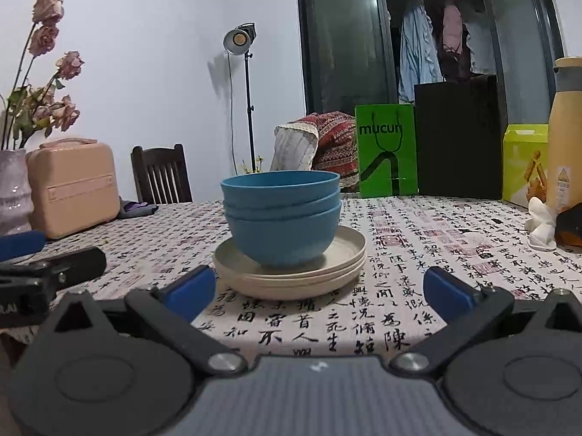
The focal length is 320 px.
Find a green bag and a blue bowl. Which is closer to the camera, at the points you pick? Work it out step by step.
Green bag: at (387, 147), depth ≈ 93.9 cm
Blue bowl: at (289, 242), depth ≈ 36.7 cm
Depths: 36.7 < 93.9
Closer: blue bowl
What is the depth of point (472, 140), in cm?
80.7
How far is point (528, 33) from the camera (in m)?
2.226
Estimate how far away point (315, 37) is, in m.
2.381
